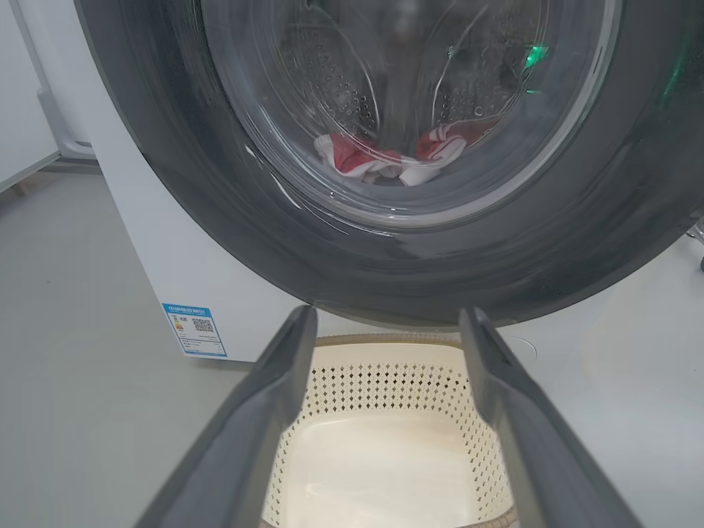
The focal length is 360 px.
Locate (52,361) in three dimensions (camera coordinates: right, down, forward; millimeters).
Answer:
(-486, 160, 617)

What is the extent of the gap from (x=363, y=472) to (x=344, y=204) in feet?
1.148

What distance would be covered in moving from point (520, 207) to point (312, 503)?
41.8cm

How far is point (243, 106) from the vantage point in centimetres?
35.8

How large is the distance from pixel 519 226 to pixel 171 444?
0.525 meters

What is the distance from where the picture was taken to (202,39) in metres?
0.323

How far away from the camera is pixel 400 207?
1.266 feet

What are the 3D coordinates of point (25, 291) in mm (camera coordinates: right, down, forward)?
(-640, 55, 755)

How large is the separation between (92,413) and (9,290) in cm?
40.0

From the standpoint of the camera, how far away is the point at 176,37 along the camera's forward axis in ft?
1.035

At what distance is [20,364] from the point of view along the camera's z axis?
61.0cm

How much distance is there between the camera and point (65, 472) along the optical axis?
1.551 ft

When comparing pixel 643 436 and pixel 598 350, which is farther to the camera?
pixel 598 350

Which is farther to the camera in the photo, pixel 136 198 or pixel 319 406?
pixel 319 406

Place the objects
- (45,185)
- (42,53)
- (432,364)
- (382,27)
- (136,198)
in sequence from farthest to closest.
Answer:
(45,185)
(42,53)
(432,364)
(136,198)
(382,27)

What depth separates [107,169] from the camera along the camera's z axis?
40.2cm

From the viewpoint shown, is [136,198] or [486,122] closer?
[486,122]

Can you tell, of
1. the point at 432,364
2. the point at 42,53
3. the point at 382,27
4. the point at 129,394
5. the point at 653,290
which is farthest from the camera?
the point at 42,53

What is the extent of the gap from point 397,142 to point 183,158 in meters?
0.225

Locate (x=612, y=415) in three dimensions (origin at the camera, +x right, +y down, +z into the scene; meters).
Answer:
(0.428, 0.250, 0.526)

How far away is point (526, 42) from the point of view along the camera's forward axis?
0.306 metres

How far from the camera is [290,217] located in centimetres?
37.6

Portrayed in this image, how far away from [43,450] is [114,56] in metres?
0.508
